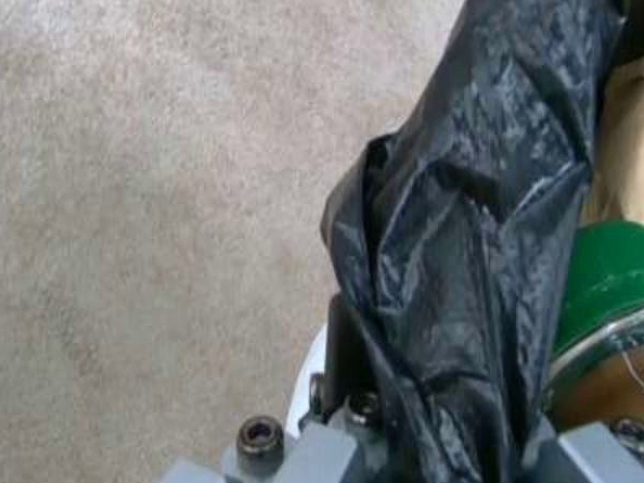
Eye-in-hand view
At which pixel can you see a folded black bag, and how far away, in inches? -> (446, 325), 3.6 inches
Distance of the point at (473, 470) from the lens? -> Roughly 3.4 inches
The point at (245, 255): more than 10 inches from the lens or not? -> Yes
